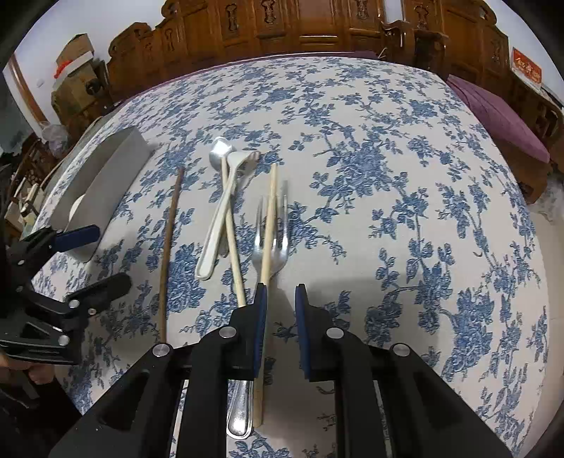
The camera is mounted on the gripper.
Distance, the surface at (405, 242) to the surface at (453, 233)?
Just about 52 millimeters.
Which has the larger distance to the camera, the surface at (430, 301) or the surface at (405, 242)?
Probably the surface at (405, 242).
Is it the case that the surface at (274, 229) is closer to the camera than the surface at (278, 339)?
no
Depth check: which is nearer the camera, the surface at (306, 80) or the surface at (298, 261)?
The surface at (298, 261), I think.
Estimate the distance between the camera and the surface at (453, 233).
Maybe 141 millimeters.
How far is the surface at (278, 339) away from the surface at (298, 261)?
Around 56 millimeters, point to point.
